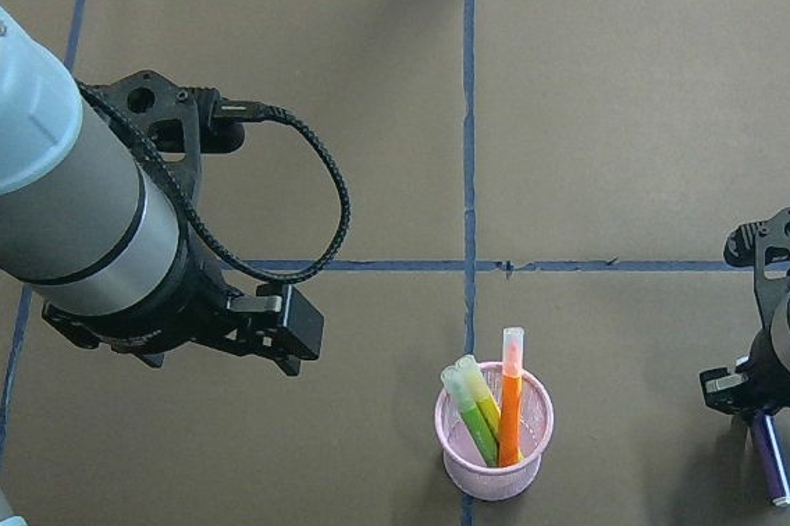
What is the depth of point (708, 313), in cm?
88.5
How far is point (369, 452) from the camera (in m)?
0.834
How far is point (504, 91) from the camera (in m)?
0.968
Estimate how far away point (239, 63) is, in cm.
97.8
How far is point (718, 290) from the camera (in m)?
0.893
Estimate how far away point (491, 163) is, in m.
0.937
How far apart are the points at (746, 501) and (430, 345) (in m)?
0.304
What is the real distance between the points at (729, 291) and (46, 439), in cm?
61.5
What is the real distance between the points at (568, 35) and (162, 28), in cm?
41.3
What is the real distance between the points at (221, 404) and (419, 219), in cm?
24.9
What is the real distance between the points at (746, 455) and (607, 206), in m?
0.269
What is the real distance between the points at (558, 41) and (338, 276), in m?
0.337
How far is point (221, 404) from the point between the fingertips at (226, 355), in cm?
22.9
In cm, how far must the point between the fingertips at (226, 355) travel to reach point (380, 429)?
23.0
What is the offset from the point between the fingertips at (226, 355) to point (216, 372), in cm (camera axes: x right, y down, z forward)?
-7.0, 0.9, 22.5
